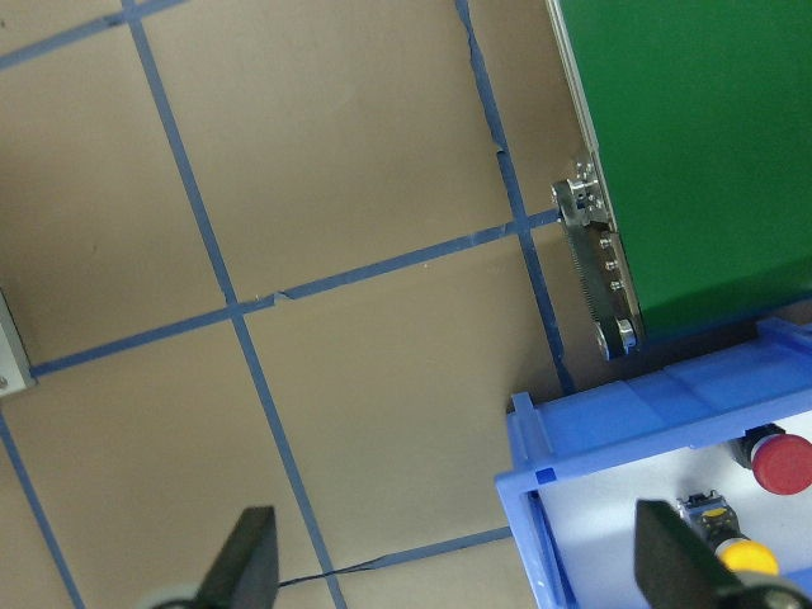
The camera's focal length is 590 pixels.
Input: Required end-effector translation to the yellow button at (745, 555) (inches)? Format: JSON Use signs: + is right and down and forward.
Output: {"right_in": 7.9, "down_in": 4.9, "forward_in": 7.8}
